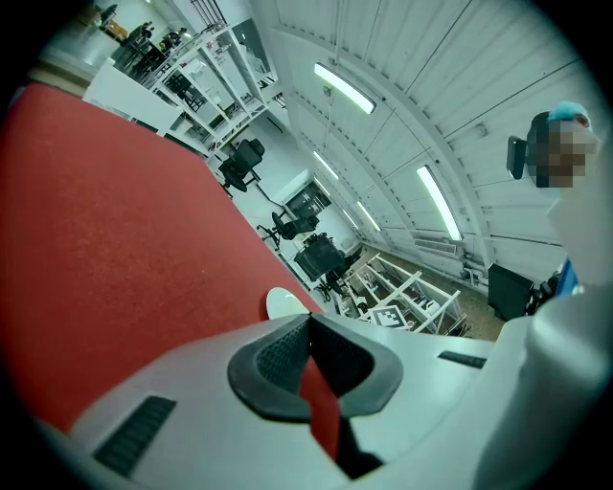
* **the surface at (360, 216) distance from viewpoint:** 4.35 m
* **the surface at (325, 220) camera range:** 4.37 m
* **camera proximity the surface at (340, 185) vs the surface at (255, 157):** The surface at (255, 157)
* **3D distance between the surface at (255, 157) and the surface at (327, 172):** 2.68 m
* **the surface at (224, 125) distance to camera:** 2.47 m
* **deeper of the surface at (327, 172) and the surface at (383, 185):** The surface at (327, 172)
